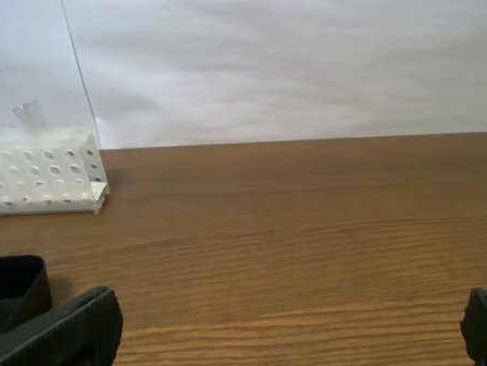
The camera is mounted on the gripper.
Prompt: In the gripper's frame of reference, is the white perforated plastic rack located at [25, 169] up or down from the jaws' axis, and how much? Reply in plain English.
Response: The up/down move of the end effector in its own frame that lines it up with the white perforated plastic rack located at [25, 169] is 8.9 centimeters down.

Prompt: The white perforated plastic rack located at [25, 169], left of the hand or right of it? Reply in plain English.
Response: Horizontally, the white perforated plastic rack located at [25, 169] is offset from the gripper to the left.

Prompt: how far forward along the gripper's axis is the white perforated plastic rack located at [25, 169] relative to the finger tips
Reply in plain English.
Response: For the fingertips to be even with the white perforated plastic rack located at [25, 169], the arm must advance 29.7 centimeters.

